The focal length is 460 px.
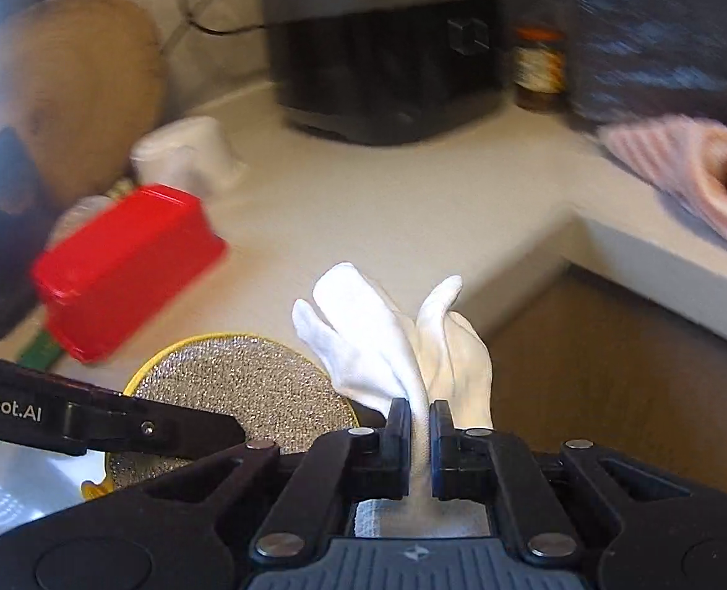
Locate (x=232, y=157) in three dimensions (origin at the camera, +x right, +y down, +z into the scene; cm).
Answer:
(-16.1, -16.5, 52.9)

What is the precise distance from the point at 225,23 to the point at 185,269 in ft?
1.70

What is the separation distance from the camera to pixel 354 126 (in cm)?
52.6

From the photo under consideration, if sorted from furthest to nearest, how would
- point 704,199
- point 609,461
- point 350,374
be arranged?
point 704,199
point 350,374
point 609,461

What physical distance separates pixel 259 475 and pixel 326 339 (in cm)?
9.4

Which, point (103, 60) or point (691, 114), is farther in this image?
point (103, 60)

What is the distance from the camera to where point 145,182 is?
48.4 cm

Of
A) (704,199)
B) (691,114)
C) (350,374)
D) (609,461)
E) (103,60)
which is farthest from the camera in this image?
(103,60)

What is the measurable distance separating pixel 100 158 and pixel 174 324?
331 mm

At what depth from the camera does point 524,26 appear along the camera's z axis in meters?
0.53

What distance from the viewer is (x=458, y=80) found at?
480 mm

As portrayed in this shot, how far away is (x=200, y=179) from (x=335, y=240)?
211 mm

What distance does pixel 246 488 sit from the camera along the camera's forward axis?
2.91 inches

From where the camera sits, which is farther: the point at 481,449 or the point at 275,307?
the point at 275,307

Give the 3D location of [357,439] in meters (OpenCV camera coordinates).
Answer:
(-0.002, 0.031, 0.096)

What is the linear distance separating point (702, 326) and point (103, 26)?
749mm

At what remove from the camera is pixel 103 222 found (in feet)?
1.13

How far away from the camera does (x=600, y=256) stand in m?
0.35

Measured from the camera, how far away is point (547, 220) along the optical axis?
349mm

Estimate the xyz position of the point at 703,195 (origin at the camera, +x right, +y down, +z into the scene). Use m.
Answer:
(0.259, -0.079, 0.280)

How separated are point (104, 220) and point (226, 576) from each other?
1.236 ft

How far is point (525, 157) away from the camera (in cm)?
45.1

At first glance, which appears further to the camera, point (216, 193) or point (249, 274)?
point (216, 193)
